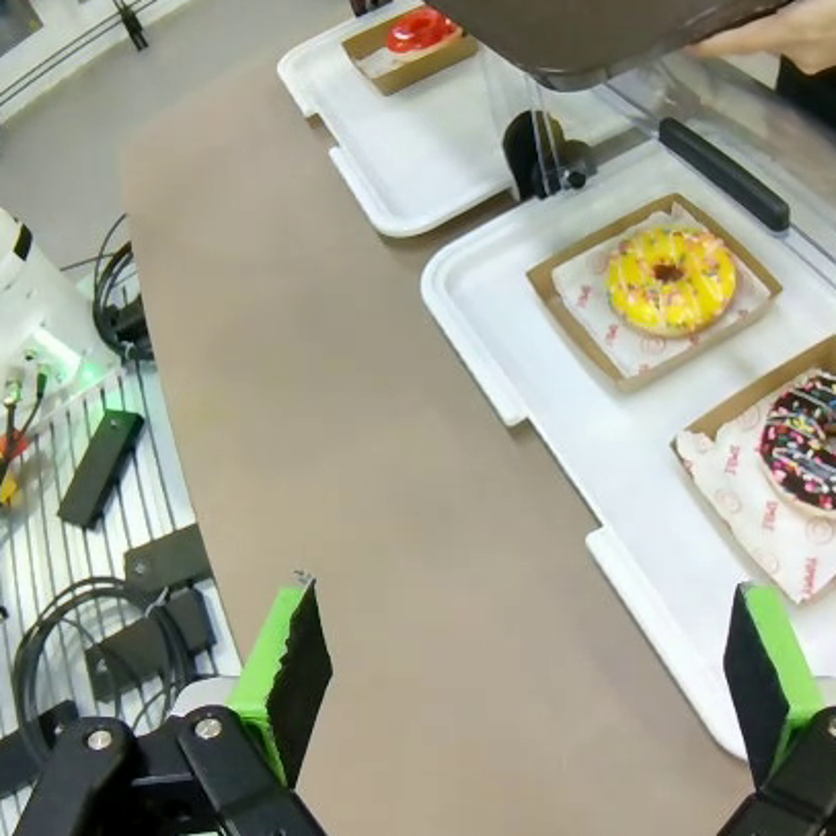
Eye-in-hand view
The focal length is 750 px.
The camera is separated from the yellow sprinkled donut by 20.6 in.
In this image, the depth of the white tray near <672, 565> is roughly 17.3 in.
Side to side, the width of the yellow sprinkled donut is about 3.7 in.
